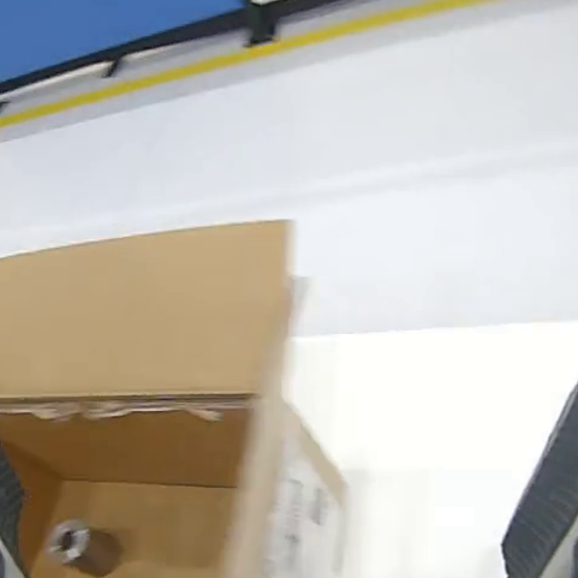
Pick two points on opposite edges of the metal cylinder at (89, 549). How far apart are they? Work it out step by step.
True size ≈ 6.3 cm
Endpoints: (49, 531), (118, 563)
Size in the image = √((118 − 49)² + (563 − 531)²) = 76 px
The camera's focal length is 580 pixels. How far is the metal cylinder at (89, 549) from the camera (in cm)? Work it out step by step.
Depth = focal length × true size / size in the image = 580 × 6.3 / 76 = 48.1 cm
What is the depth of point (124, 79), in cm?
254.7
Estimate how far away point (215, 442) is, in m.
0.432
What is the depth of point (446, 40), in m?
1.901
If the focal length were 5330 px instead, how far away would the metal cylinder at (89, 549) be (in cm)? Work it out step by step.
Depth = focal length × true size / size in the image = 5330 × 6.3 / 76 = 441.8 cm
